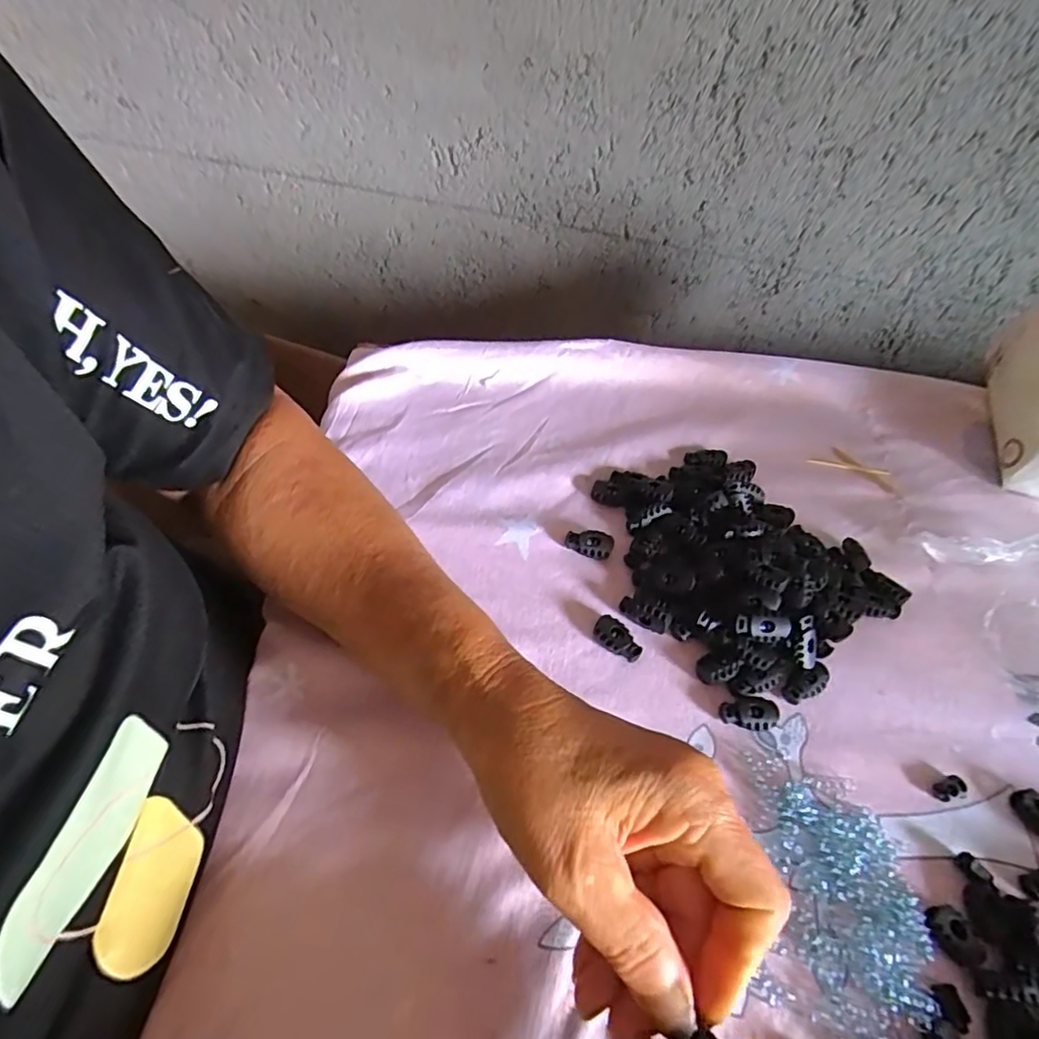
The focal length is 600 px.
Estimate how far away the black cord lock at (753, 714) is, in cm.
31.2
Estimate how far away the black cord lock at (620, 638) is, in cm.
33.2
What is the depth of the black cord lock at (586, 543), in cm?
36.7
